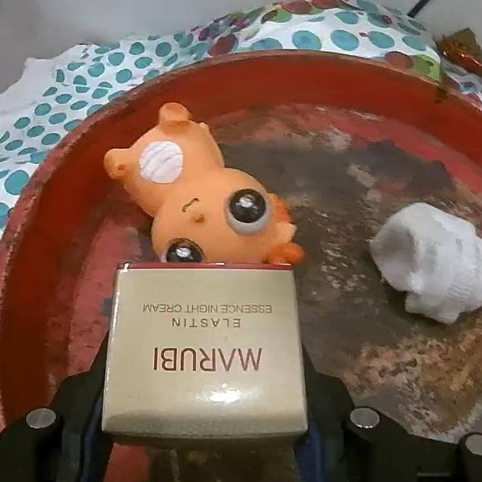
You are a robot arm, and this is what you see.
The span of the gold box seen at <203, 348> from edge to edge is 42 mm.
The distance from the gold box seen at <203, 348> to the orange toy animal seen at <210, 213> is 67 mm.
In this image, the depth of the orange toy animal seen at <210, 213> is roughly 142 mm.
